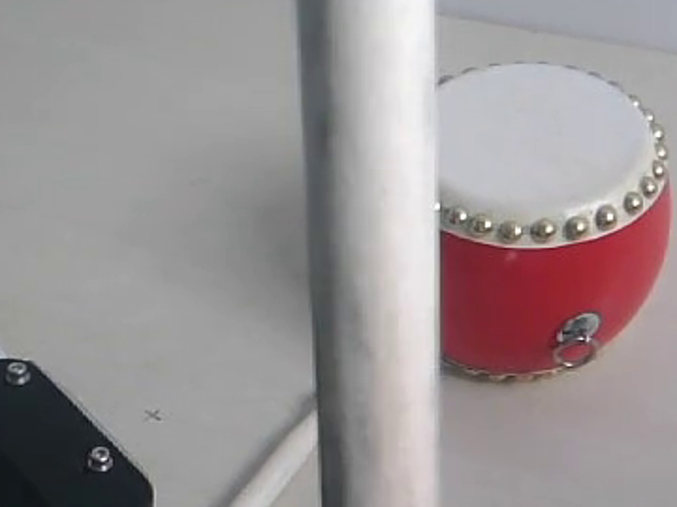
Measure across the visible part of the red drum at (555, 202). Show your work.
Physical span: about 14.0 cm
Edges: (553, 65), (558, 370)
Span in the image = sqrt((558 - 553)^2 + (370 - 65)^2) = 305 px
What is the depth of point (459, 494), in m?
0.414
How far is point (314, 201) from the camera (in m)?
0.093
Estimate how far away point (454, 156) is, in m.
0.396
